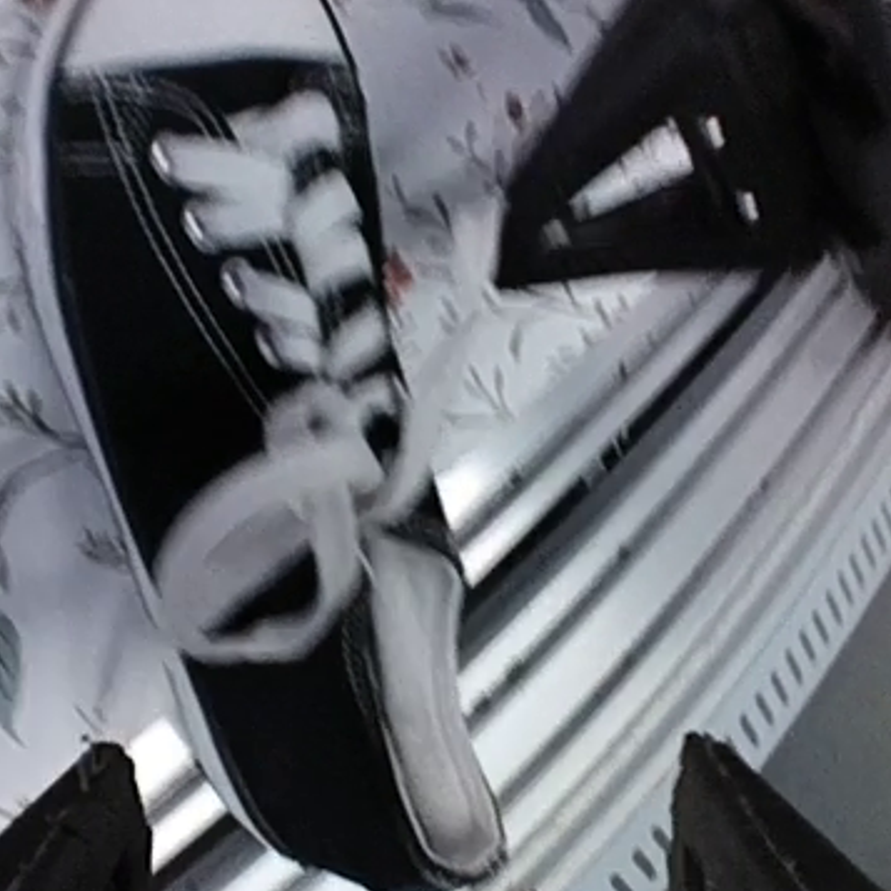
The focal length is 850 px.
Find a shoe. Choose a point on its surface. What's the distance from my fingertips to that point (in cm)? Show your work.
Where the fingertips would meet: at (407, 789), depth ~ 9.4 cm
Shoe: at (198, 193), depth ~ 18.6 cm
Forward = object depth - fingertip depth = 18.6 - 9.4 = 9.2 cm
Right of the fingertips ~ -4.7 cm
Down from the fingertips ~ -8.9 cm
Distance = sqrt(forward**2 + right**2 + down**2) = sqrt(9.2**2 + (-4.7)**2 + (-8.9)**2) = 13.6 cm
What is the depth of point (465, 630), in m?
0.241
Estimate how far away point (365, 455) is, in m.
0.169
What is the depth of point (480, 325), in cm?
25.7
